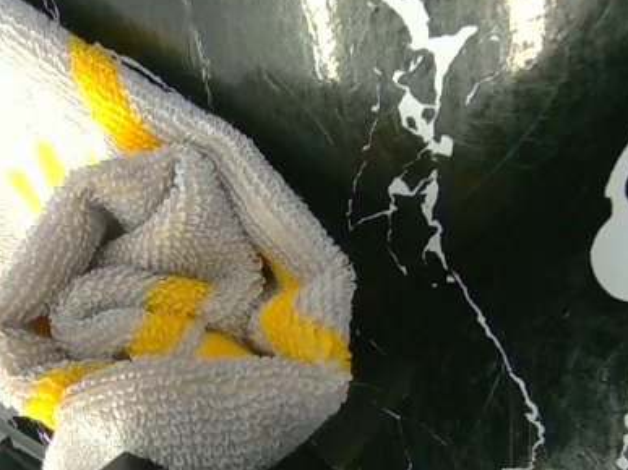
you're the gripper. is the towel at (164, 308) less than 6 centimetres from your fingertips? yes
